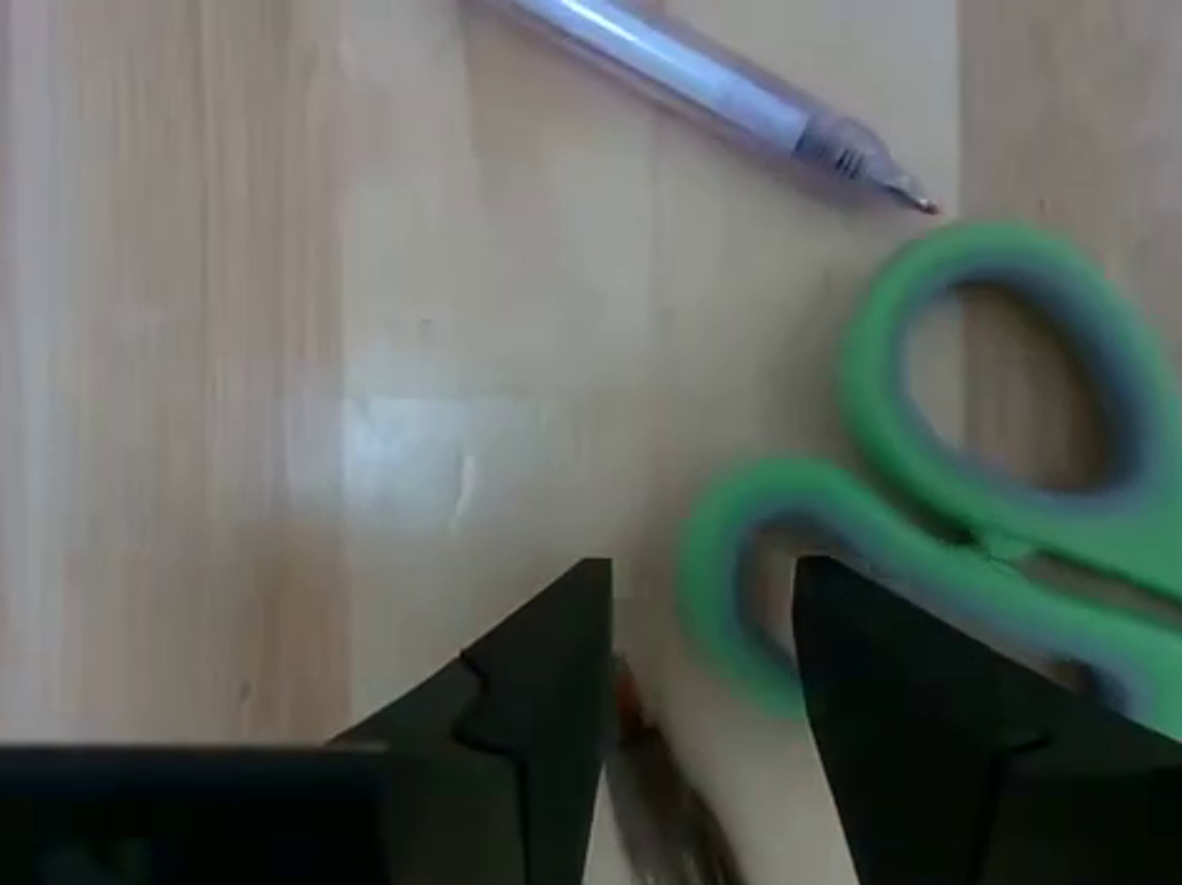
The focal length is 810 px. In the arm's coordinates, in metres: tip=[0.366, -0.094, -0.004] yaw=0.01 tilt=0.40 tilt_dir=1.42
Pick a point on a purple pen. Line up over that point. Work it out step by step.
Purple pen: at (682, 73)
Going straight down, the gripper lands at: (711, 596)
Gap right in the picture ≈ -0.004 m
Gap up in the picture ≈ 0.070 m
Picture right, in the arm's axes = (cos(yaw), sin(yaw)) = (cos(0.01), sin(0.01)) = (1.000, 0.010)
Picture up, in the arm's axes = (-sin(yaw), cos(yaw)) = (-0.010, 1.000)
Move = gap right * picture right + gap up * picture up = -0.004 * (1.000, 0.010) + 0.070 * (-0.010, 1.000) = (-0.005, 0.070) m
Target = tip + move = (0.366, -0.094) + (-0.005, 0.070) = (0.361, -0.024) m
Distance to move = sqrt((-0.005)^2 + 0.070^2) = 0.070 m
Lined up before moving (within 0.02 m)? 0.070 >= 0.02, so no
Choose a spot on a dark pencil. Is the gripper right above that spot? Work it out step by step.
Dark pencil: at (657, 774)
Going straight down, the gripper lands at: (711, 596)
Gap right in the picture ≈ -0.007 m
Gap up in the picture ≈ -0.025 m
Picture right, in the arm's axes = (cos(yaw), sin(yaw)) = (cos(0.01), sin(0.01)) = (1.000, 0.010)
Picture up, in the arm's axes = (-sin(yaw), cos(yaw)) = (-0.010, 1.000)
Move = gap right * picture right + gap up * picture up = -0.007 * (1.000, 0.010) + (-0.025) * (-0.010, 1.000) = (-0.007, -0.025) m
Target = tip + move = (0.366, -0.094) + (-0.007, -0.025) = (0.359, -0.119) m
Distance to move = sqrt((-0.007)^2 + (-0.025)^2) = 0.026 m
Lined up (within 0.02 m)? 0.026 >= 0.02, so no
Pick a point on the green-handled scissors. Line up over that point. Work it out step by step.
Green-handled scissors: at (1006, 499)
Going straight down, the gripper lands at: (711, 596)
Gap right in the picture ≈ 0.039 m
Gap up in the picture ≈ 0.014 m
Picture right, in the arm's axes = (cos(yaw), sin(yaw)) = (cos(0.01), sin(0.01)) = (1.000, 0.010)
Picture up, in the arm's axes = (-sin(yaw), cos(yaw)) = (-0.010, 1.000)
Move = gap right * picture right + gap up * picture up = 0.039 * (1.000, 0.010) + 0.014 * (-0.010, 1.000) = (0.039, 0.014) m
Target = tip + move = (0.366, -0.094) + (0.039, 0.014) = (0.405, -0.080) m
Distance to move = sqrt(0.039^2 + 0.014^2) = 0.041 m
Lined up before moving (within 0.02 m)? 0.041 >= 0.02, so no
